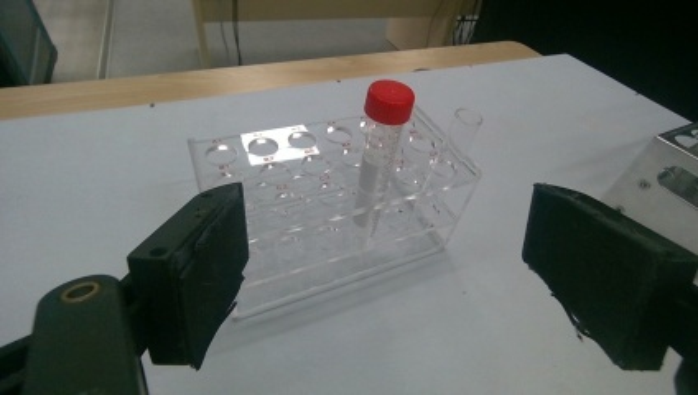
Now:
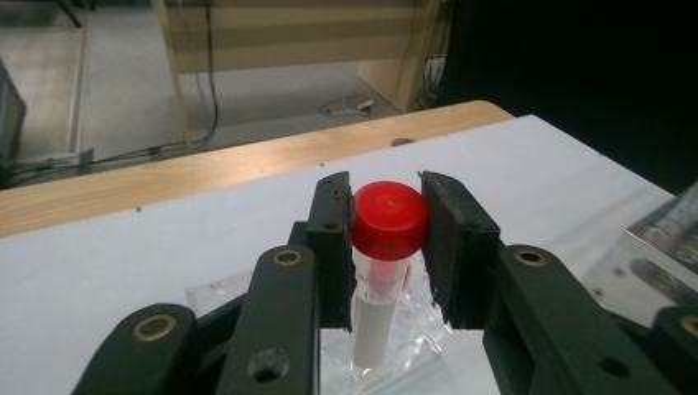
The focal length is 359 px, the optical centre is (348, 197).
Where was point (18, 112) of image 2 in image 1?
[50, 55]
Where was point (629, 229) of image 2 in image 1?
[662, 135]
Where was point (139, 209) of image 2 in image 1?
[152, 105]
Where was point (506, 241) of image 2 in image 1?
[520, 161]
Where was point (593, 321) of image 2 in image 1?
on the gripper
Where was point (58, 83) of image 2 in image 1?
[87, 32]
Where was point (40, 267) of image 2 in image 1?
[56, 144]
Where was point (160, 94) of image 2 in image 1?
[185, 47]
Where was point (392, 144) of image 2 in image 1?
[413, 71]
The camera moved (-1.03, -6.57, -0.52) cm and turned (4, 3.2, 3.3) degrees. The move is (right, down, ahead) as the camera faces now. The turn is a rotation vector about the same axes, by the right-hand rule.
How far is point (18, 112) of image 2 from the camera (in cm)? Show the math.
Match in image 1: (50, 55)
Lens distortion: small
With the camera's turn undone = (50, 55) rotated by (-4, -3.2, -3.3) degrees = (15, 95)
Parallax in y = 95 - 112 = -17 px
Pixels from centre = 95 - 197 = -102 px
Depth = (focal length * move down - pixels from centre * move ahead) / parallax = (359 * (-6.57) - (-102) * (-0.52)) / (-17) = (-2358.63 - 53.04) / (-17) = -2411.67 / (-17) = 141.9 cm
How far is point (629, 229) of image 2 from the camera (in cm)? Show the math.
Match in image 1: (662, 135)
Lens distortion: small
With the camera's turn undone = (662, 135) rotated by (-4, -3.2, -3.3) degrees = (622, 146)
Parallax in y = 146 - 229 = -83 px
Pixels from centre = 146 - 197 = -51 px
Depth = (focal length * move down - pixels from centre * move ahead) / parallax = (359 * (-6.57) - (-51) * (-0.52)) / (-83) = (-2358.63 - 26.52) / (-83) = -2385.15 / (-83) = 28.7 cm
